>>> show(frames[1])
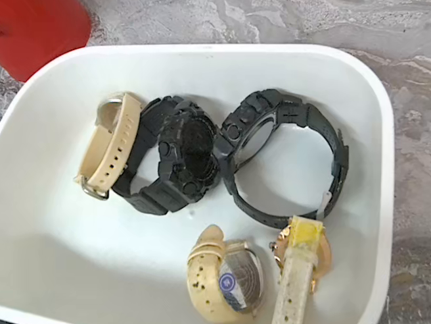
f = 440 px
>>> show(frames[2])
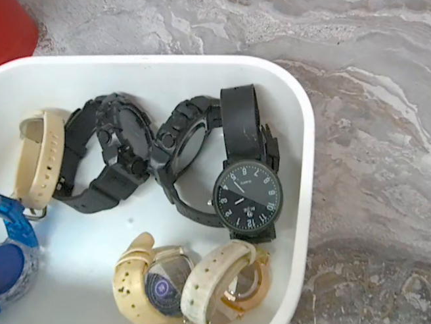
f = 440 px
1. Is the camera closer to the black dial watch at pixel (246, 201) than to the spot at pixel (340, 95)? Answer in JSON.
{"value": true}
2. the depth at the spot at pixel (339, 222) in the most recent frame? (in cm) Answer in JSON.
{"value_cm": 27.7}
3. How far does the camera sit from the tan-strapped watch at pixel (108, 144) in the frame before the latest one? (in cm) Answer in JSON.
{"value_cm": 31.2}
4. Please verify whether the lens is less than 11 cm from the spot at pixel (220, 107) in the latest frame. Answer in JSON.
{"value": false}
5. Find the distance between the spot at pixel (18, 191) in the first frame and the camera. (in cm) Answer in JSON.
{"value_cm": 31.0}
